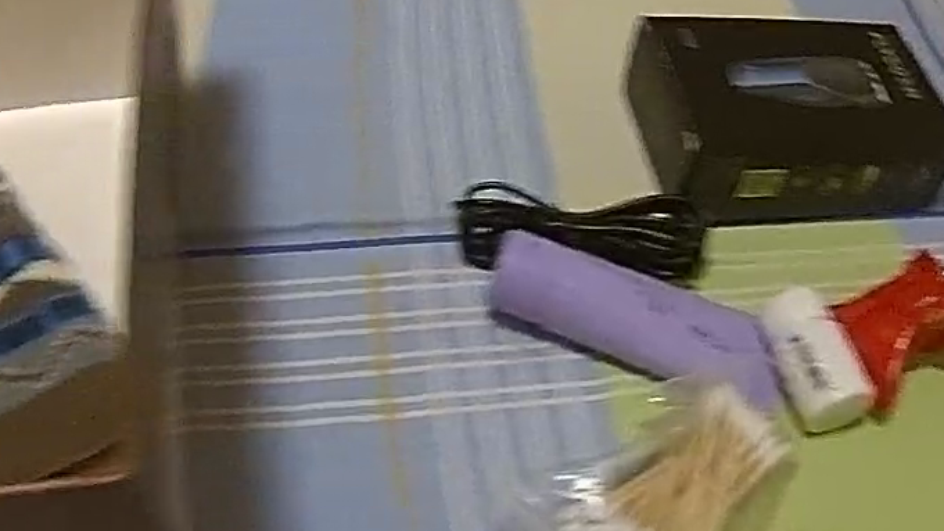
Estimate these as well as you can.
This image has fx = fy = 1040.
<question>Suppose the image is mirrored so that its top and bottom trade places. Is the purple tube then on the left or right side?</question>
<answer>right</answer>
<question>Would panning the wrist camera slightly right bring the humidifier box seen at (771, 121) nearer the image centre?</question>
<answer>yes</answer>
